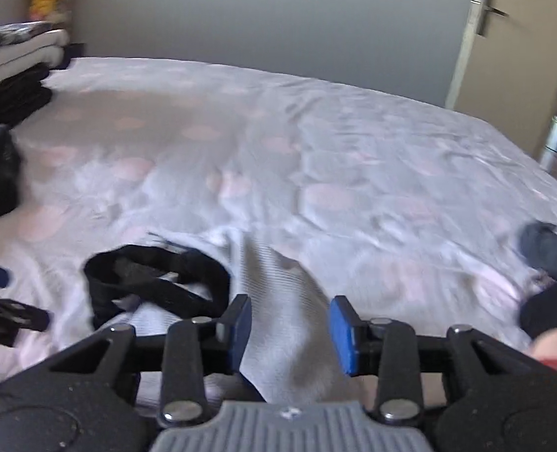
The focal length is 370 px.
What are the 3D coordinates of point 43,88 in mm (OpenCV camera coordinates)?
(-536, -306, 671)

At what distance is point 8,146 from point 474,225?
765mm

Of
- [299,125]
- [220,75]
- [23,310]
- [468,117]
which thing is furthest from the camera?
[468,117]

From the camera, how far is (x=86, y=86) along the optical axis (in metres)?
0.831

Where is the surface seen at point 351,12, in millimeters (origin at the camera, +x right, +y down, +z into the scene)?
(385, -1145, 1720)

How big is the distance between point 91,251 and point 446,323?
15.37 inches

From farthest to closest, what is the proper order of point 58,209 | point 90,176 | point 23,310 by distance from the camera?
1. point 90,176
2. point 58,209
3. point 23,310

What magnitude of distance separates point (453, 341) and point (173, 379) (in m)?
0.066

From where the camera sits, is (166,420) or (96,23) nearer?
(166,420)

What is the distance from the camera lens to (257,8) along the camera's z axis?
68.93 inches

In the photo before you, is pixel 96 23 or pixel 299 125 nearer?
pixel 299 125

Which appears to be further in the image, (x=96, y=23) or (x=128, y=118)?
(x=96, y=23)

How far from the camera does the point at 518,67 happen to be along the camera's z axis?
5.411 ft

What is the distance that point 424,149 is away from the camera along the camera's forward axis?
77.9cm

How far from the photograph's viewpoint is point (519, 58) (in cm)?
162.0

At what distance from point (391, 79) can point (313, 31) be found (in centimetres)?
50.9

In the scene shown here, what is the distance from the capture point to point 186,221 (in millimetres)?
442

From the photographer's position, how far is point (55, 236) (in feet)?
1.234

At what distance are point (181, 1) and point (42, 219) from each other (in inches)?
72.64

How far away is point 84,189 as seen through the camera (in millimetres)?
465

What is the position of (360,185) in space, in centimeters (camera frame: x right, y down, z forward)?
(13.2, -6.6, 58.8)

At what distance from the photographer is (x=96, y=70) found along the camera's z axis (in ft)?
3.207
